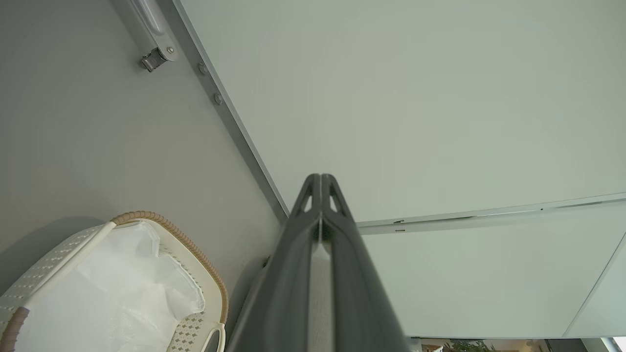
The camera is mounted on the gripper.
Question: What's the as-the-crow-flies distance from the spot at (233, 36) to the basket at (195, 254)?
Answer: 0.575 metres

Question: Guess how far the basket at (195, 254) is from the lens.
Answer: 0.418 metres

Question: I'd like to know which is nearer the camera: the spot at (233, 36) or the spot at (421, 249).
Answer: the spot at (233, 36)

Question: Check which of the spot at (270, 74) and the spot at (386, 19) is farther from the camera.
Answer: the spot at (270, 74)

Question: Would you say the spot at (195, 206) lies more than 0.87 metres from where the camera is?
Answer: nope

